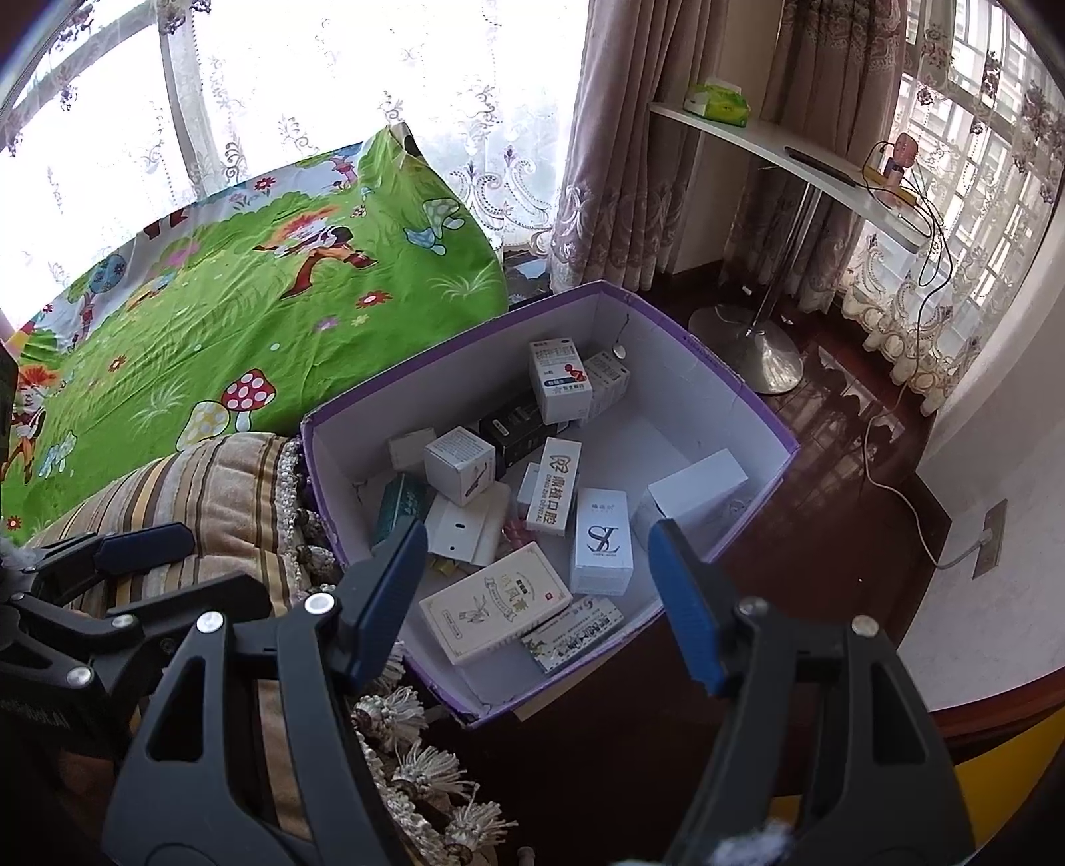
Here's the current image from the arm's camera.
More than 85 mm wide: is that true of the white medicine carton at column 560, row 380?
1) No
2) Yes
1
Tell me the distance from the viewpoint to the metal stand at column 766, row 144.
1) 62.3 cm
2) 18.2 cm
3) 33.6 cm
1
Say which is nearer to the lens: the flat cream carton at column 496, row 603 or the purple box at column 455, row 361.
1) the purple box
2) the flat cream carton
2
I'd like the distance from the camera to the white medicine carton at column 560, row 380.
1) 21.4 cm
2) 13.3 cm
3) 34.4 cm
3
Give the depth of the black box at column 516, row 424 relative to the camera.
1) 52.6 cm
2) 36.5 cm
2
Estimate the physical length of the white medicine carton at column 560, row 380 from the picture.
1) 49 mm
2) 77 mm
2
